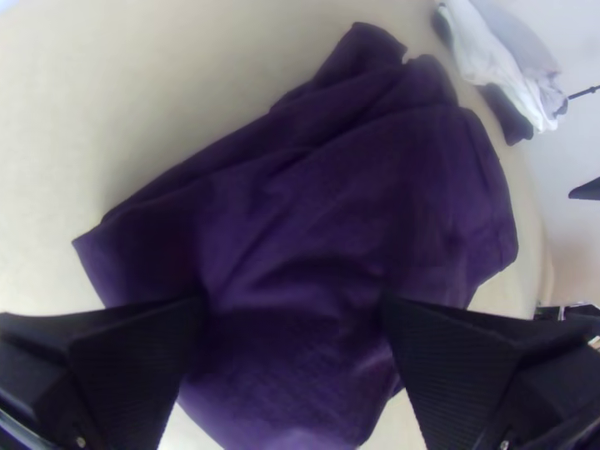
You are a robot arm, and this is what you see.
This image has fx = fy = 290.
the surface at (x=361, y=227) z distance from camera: 11.3 centimetres
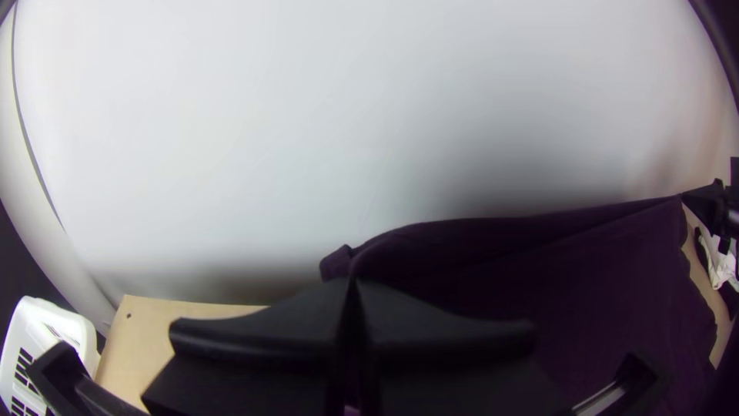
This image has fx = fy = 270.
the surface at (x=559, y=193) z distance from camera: 28.5 centimetres
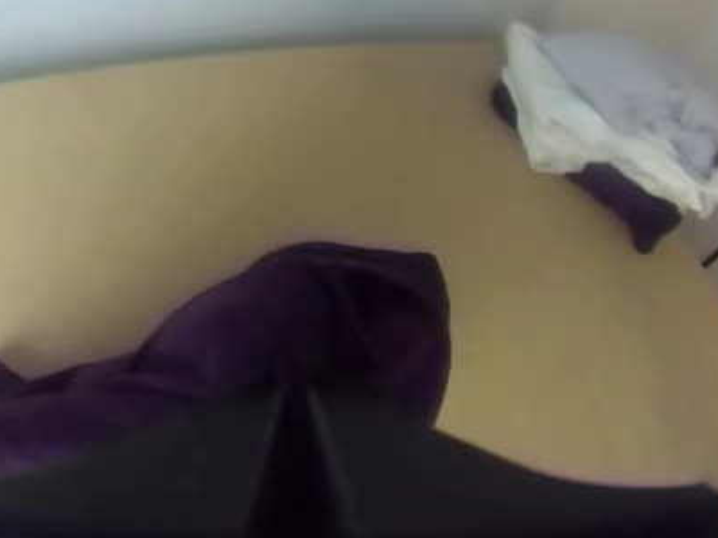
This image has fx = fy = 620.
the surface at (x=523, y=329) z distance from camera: 51.8 centimetres
